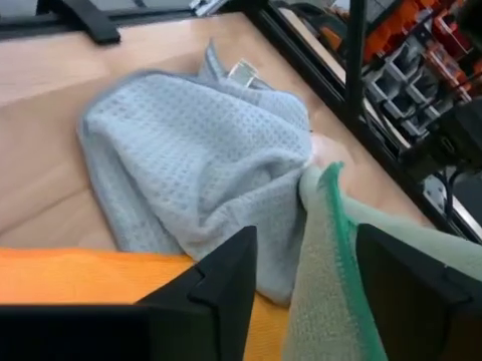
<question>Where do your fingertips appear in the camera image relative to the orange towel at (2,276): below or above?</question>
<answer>Above.</answer>
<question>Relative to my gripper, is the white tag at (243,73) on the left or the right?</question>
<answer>Left.</answer>
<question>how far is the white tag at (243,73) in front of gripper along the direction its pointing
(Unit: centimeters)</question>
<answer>Approx. 27.6 centimeters.</answer>
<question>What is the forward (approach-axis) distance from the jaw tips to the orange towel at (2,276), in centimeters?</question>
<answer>Approx. 2.4 centimeters.</answer>
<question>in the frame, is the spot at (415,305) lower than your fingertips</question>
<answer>Yes.</answer>
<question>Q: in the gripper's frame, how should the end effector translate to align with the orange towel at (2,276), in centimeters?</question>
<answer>Left by 13.2 centimeters and down by 3.4 centimeters.</answer>
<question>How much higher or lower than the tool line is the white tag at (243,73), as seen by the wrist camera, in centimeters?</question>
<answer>Up by 4.2 centimeters.</answer>
